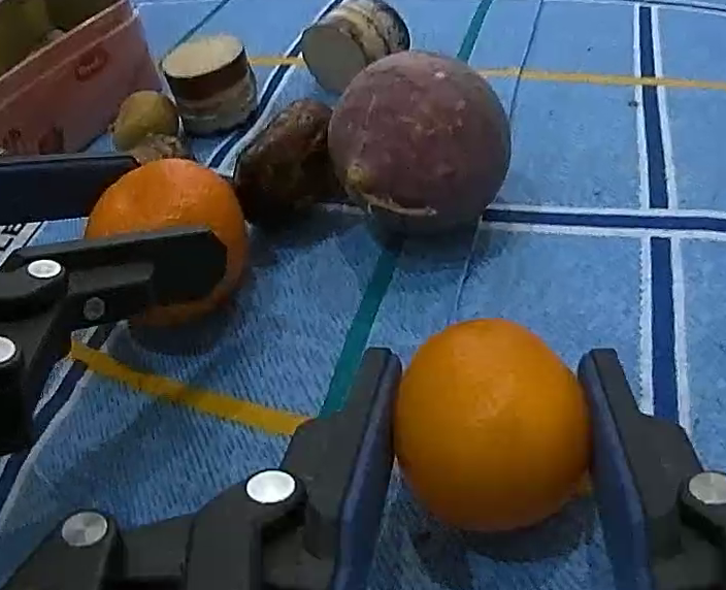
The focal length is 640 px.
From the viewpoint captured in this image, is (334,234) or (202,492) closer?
(202,492)

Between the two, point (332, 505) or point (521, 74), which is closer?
point (332, 505)

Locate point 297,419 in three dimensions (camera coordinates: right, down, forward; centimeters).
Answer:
(-1.6, 3.0, 14.9)

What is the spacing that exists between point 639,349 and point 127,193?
0.443 ft

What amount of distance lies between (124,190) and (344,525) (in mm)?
117

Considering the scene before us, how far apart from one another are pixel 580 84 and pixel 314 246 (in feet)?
0.384

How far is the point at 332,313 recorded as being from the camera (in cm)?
16.9

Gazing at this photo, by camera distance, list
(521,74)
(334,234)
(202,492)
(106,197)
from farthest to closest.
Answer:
(521,74)
(334,234)
(106,197)
(202,492)

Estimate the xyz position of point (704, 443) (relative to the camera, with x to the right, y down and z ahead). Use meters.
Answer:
(0.070, 0.034, 0.118)

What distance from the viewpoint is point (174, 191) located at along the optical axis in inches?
6.22

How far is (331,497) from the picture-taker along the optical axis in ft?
0.272

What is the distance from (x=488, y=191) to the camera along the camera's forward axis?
16.2 cm

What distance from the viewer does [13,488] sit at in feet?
0.473

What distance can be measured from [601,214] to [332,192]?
0.078 metres

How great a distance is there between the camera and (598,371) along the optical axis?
4.14 inches

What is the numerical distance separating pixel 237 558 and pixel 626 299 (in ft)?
0.381

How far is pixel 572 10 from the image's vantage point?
256 mm

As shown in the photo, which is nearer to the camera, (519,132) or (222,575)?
(222,575)

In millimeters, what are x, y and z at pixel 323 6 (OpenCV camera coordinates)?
(-24, -145, 300)

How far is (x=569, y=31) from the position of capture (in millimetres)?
244

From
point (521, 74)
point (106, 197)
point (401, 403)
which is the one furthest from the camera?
point (521, 74)

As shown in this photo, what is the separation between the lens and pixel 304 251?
0.186 metres

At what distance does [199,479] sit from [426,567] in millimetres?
56
